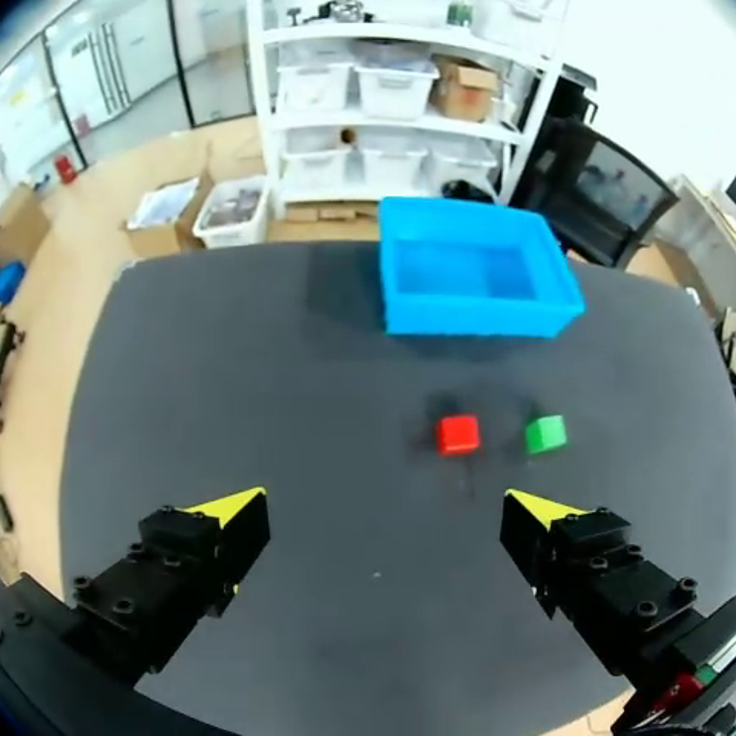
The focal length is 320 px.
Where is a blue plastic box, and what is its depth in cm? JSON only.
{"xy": [468, 267], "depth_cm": 40.8}
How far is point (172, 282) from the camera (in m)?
0.353
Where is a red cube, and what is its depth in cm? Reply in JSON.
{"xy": [457, 433], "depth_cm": 28.5}
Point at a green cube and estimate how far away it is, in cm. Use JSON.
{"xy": [546, 433], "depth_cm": 29.3}
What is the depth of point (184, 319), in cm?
33.3
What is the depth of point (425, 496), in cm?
28.6
